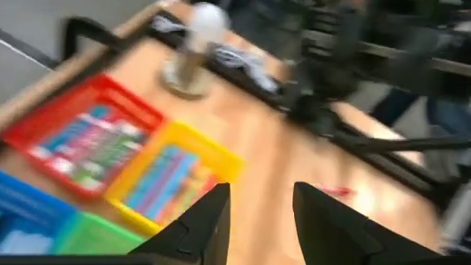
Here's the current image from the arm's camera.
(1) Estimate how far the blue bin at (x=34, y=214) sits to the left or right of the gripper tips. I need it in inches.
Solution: 9 inches to the left or so.
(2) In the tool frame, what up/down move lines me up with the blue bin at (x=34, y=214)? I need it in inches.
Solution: It's 4 inches down in the gripper's frame.
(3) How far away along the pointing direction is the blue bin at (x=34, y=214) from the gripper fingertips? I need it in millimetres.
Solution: About 156 millimetres.
